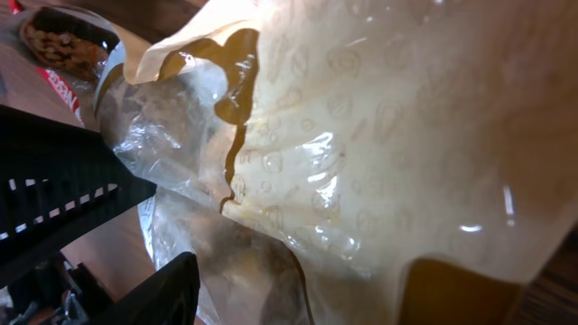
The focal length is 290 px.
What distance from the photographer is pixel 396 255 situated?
74 mm

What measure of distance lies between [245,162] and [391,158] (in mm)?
42

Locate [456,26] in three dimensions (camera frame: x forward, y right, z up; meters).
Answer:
(0.062, 0.036, 0.029)

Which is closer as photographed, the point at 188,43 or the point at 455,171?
the point at 455,171

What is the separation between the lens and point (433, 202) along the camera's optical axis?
6.7cm

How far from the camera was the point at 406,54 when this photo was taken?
2.58 inches

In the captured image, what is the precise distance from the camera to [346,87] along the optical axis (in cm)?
7.2

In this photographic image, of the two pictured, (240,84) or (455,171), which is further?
(240,84)

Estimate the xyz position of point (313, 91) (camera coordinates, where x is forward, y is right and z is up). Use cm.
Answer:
(7.6, 0.7, 1.8)

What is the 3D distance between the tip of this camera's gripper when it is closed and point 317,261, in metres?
0.01

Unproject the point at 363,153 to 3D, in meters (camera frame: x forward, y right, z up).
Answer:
(0.072, 0.019, 0.002)

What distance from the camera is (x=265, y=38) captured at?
7.9cm

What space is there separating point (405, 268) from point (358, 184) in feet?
0.08

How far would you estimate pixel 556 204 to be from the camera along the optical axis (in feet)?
0.20

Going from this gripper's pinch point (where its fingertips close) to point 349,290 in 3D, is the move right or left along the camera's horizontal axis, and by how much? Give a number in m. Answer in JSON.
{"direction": "right", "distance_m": 0.018}

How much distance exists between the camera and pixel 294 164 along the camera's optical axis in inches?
3.18

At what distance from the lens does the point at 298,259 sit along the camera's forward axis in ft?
0.29

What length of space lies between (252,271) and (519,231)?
0.08m

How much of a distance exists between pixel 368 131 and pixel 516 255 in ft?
0.14

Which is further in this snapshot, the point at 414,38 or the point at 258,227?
the point at 258,227

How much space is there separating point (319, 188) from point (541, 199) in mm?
48

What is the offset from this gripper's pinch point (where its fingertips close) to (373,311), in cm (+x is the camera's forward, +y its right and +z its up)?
(-1.1, 2.5, -0.9)

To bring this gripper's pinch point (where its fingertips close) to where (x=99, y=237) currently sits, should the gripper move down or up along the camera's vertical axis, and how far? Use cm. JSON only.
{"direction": "down", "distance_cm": 4.7}

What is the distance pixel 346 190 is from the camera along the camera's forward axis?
2.97 inches

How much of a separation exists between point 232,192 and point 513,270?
76 mm
